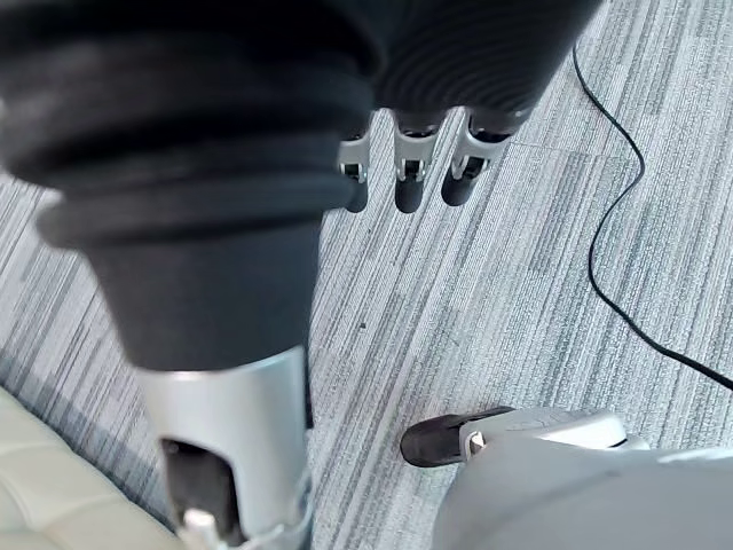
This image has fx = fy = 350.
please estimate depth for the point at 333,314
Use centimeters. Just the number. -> 66.0
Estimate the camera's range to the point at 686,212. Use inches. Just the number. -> 20.4
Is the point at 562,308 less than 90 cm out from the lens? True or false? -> true
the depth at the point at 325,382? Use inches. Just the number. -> 24.7
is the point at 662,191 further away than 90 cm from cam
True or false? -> false
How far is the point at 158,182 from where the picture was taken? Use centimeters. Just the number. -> 4.1
